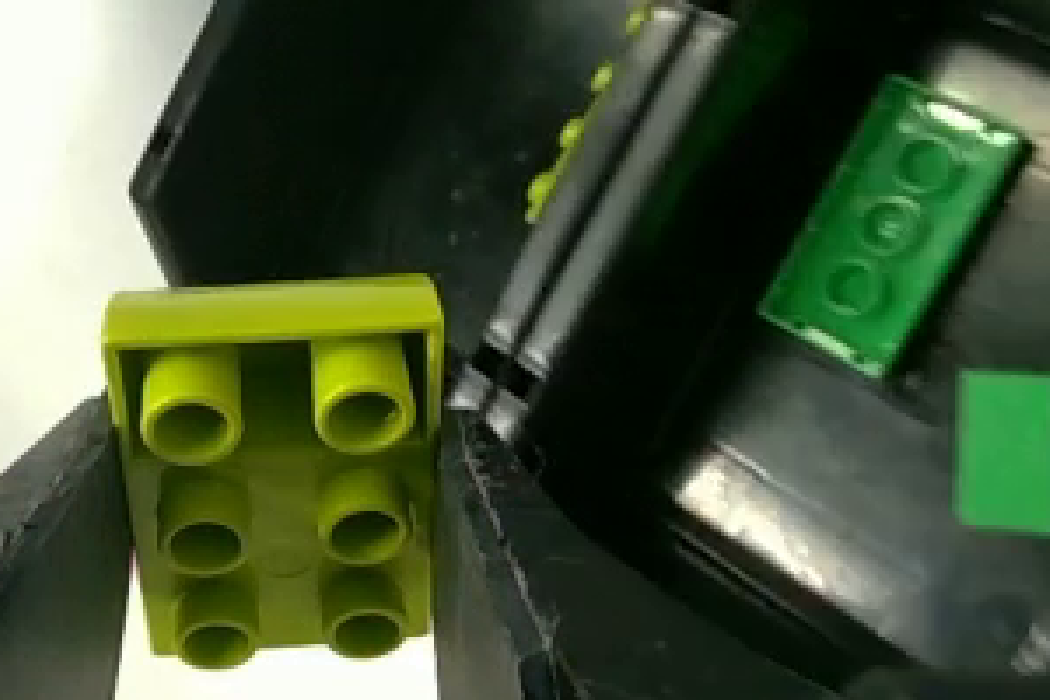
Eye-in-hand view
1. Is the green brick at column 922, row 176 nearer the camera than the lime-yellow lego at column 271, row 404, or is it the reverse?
lime-yellow lego
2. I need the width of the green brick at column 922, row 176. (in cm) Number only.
3.3
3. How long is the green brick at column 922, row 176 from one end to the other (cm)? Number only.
6.2
